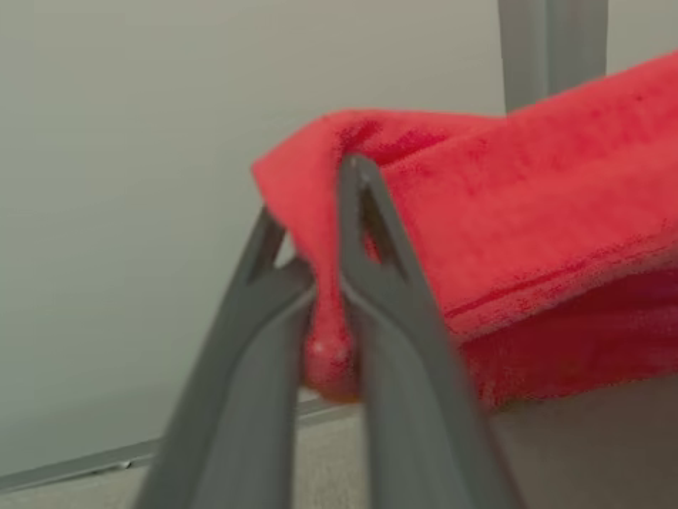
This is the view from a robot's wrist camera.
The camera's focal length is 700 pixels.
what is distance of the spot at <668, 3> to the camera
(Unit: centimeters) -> Depth: 43.6 cm.
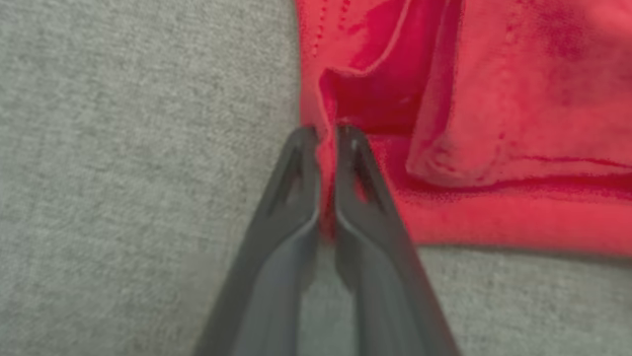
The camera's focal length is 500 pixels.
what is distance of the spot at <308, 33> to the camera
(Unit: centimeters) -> Depth: 10.6 cm.
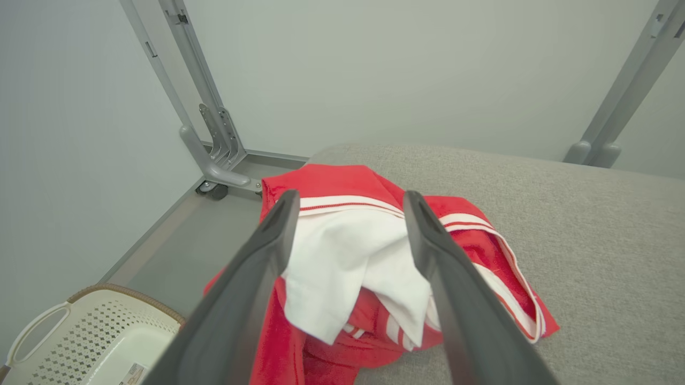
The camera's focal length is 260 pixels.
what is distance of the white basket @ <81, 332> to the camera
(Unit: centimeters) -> Depth: 46.7 cm.
